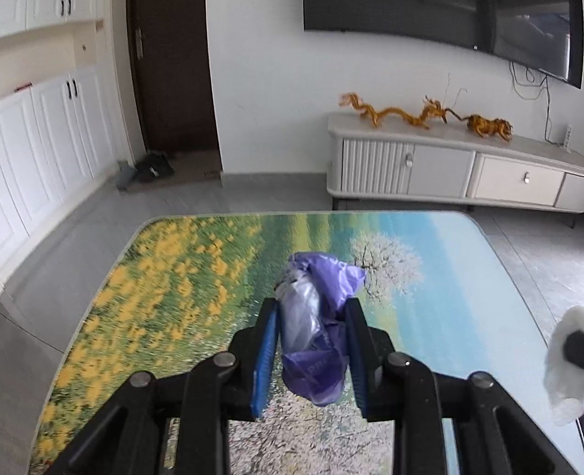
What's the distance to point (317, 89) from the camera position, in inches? 47 in
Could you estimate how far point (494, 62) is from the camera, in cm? 92 cm
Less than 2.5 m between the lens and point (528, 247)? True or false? True
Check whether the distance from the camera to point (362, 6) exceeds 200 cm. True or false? False
